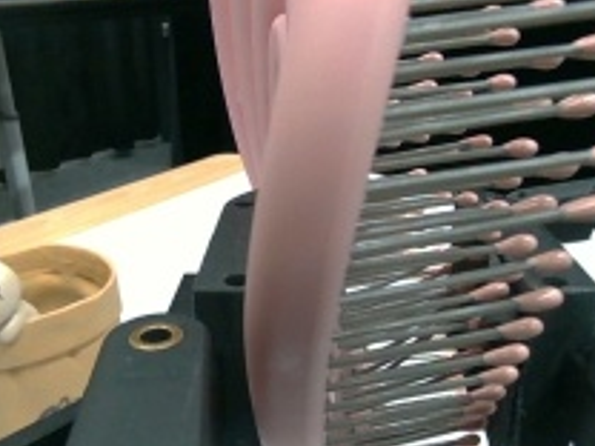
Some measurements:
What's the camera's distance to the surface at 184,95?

Looks like 5.1 ft.

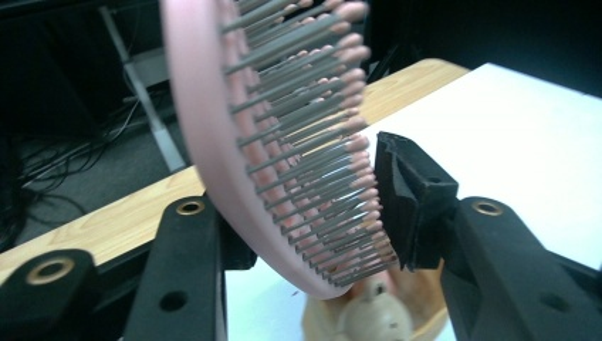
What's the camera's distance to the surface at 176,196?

Looks like 1.1 ft.

